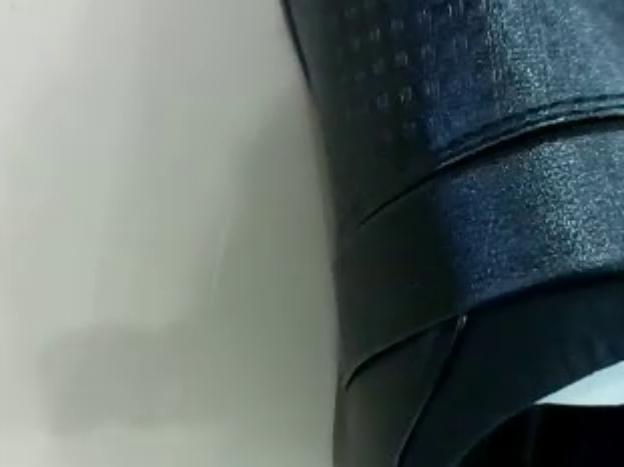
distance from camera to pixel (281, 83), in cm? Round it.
approx. 18 cm
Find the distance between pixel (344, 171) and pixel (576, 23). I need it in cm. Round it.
approx. 5 cm
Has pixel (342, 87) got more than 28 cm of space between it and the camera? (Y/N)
N
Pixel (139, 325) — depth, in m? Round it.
approx. 0.19 m
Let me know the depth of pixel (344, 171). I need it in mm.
approx. 145 mm
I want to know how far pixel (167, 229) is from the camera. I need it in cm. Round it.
approx. 18 cm
